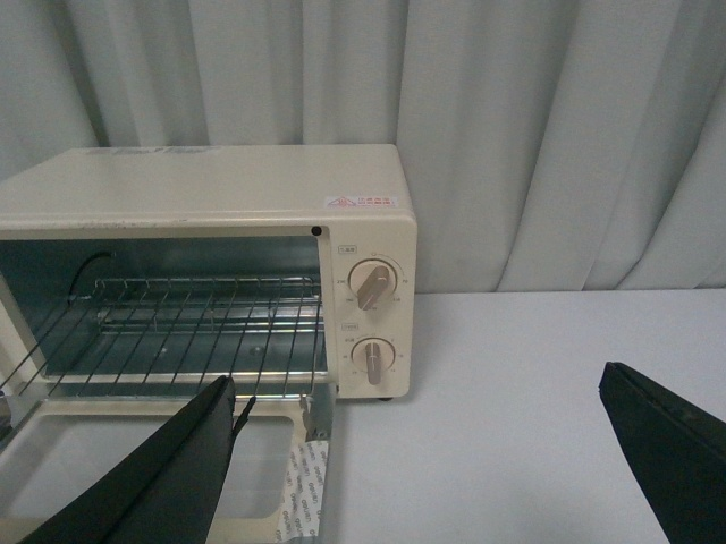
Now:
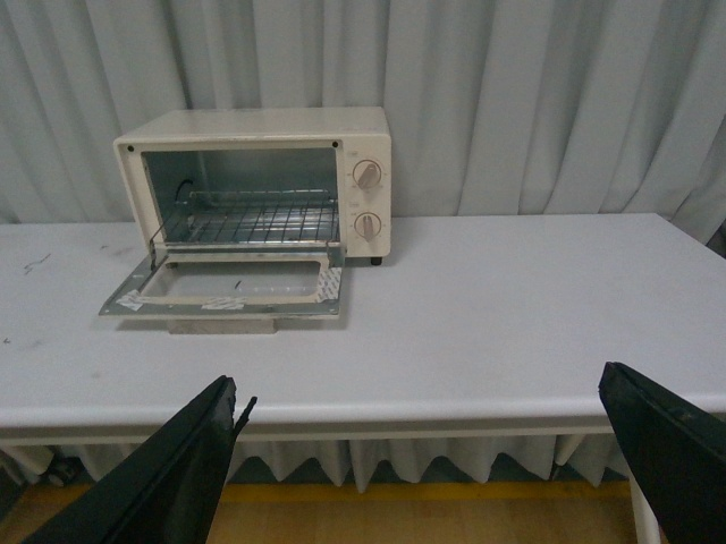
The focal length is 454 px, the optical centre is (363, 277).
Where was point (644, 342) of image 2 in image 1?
[646, 344]
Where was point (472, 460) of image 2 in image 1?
hidden
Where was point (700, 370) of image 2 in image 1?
[702, 371]
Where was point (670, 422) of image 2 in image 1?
on the gripper
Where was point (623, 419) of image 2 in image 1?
on the gripper
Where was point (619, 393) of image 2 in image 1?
on the gripper
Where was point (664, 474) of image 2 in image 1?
on the gripper
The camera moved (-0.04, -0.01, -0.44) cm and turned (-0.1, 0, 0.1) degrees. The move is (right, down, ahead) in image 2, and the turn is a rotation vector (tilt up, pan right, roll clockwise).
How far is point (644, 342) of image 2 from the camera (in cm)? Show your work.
Same point in image 1: (646, 344)
Lens distortion: small
Without the rotation = (646, 344) rotated by (0.1, 0, -0.1) degrees = (646, 343)
Disparity in x = 646 - 644 = 2 px, too small to triangulate
Depth ~ 52.2 cm
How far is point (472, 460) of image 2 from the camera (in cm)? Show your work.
Same point in image 1: hidden, so can't triangulate
Depth ~ 97.4 cm
